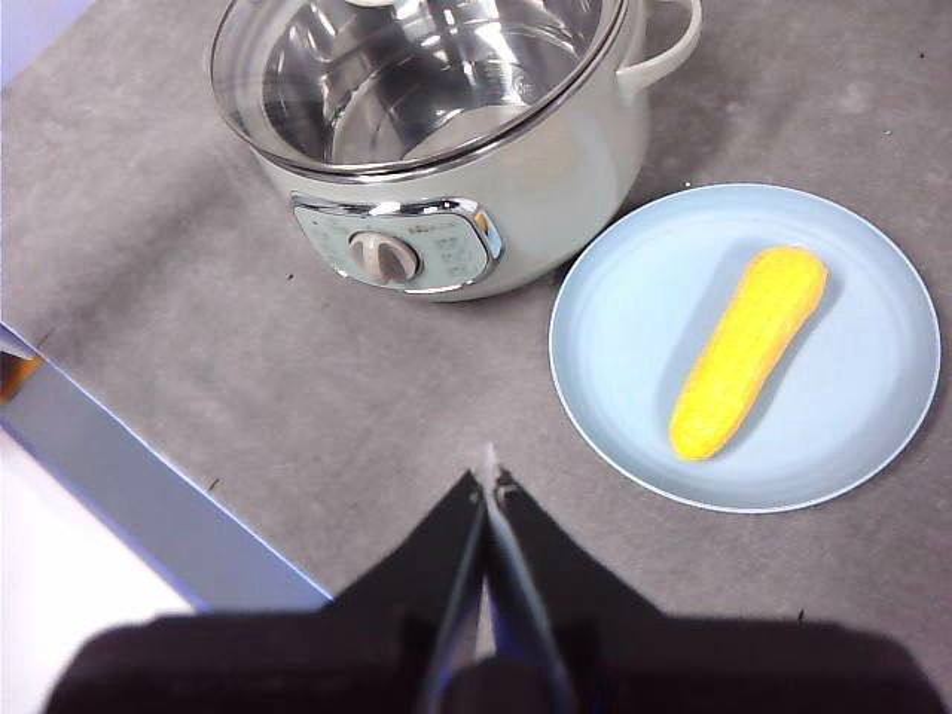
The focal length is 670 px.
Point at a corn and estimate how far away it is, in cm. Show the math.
Position in the image: (747, 351)
Edge pixels: (683, 458), (803, 249)
Span in the image = √((803 − 683)² + (458 − 249)²) = 241 px
True span ≈ 13.2 cm
Distance = focal length × true span / span in the image = 670 × 13.2 / 241 = 36.7 cm
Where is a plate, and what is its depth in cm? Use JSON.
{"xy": [878, 359], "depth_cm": 36.1}
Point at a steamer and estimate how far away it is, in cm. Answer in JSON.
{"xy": [446, 162], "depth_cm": 32.7}
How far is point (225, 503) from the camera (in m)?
0.425
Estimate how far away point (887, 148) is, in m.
0.422
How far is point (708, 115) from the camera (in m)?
0.467
